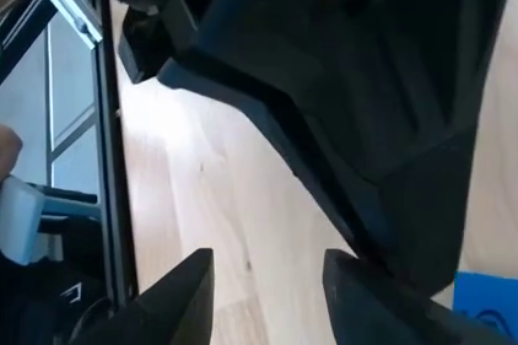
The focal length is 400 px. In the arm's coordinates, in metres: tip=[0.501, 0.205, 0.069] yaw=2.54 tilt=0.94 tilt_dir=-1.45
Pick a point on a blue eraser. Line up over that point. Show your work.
Blue eraser: pixel (487, 295)
Where the gripper would land: (384, 277)
Gap right in the picture ≈ 0.037 m
Gap up in the picture ≈ -0.008 m
Picture right, in the arm's axes = (cos(yaw), sin(yaw)) = (cos(2.54), sin(2.54)) = (-0.824, 0.566)
Picture up, in the arm's axes = (-sin(yaw), cos(yaw)) = (-0.566, -0.824)
Move = gap right · picture right + gap up · picture up = 0.037 · (-0.824, 0.566) + (-0.008) · (-0.566, -0.824) = (-0.026, 0.028) m
Target = tip + move = (0.501, 0.205) + (-0.026, 0.028) = (0.475, 0.233) m
Distance to move = √((-0.026)² + 0.028²) = 0.038 m
Lined up before moving (within 0.02 m)? 0.038 ≥ 0.02, so no
